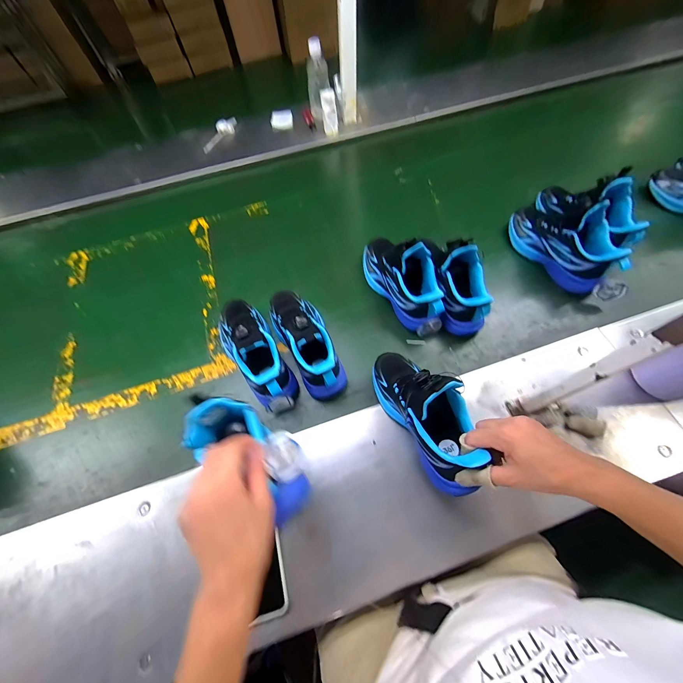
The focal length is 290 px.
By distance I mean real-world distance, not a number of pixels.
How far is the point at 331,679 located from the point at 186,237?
88.2 cm

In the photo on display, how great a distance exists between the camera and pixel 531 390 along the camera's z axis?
0.498 meters

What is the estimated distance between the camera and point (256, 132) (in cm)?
91.6

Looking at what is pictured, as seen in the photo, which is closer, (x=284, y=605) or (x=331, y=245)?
(x=284, y=605)

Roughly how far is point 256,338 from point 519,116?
911mm

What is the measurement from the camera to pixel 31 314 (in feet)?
2.161

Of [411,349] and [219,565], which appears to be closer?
[219,565]

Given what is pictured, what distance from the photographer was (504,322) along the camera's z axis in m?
0.582

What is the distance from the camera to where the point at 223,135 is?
90.3cm

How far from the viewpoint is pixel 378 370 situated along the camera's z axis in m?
0.490

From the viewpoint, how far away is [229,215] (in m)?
0.770

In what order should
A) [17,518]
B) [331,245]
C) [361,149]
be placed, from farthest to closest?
[361,149], [331,245], [17,518]

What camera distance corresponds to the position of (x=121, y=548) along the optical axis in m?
0.416

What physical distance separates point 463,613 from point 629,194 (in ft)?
2.496

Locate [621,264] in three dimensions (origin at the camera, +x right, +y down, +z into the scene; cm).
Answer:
(50.0, -13.8, 52.3)

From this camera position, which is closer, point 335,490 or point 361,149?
point 335,490

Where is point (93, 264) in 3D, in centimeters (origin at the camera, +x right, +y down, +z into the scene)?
(-60.4, -18.7, 71.4)

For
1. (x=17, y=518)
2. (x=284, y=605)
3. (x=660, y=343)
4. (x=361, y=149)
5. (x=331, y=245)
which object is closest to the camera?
(x=660, y=343)

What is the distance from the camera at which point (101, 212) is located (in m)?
0.814

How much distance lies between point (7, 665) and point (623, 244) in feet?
3.816

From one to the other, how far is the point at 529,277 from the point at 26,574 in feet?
3.390

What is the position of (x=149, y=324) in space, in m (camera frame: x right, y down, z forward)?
(-0.433, -0.037, 0.661)

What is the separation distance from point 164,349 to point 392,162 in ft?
2.781
